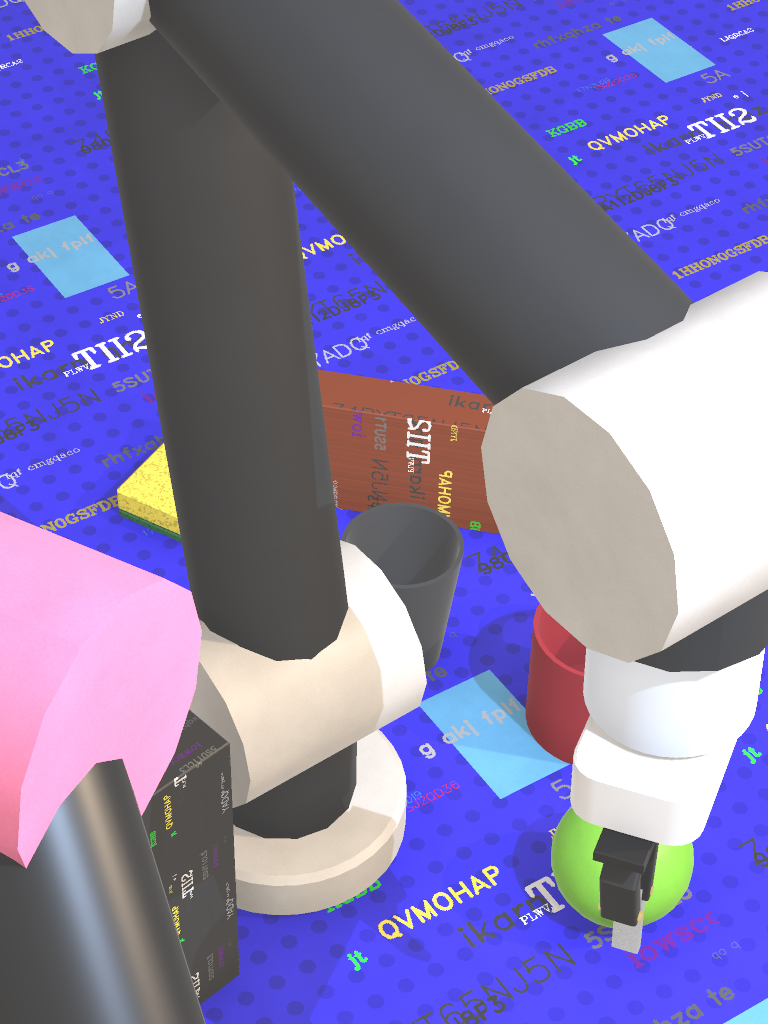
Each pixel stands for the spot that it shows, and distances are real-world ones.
dist the spot at pixel (474, 418) to the spot at pixel (407, 528): 10 cm
dist the spot at pixel (148, 487) to the spot at pixel (382, 714): 34 cm
dist the spot at pixel (270, 997) to the spot at pixel (319, 843): 9 cm
extra depth of the spot at pixel (474, 418) over the spot at pixel (382, 714): 23 cm
the spot at pixel (270, 997) distance to camera: 126 cm
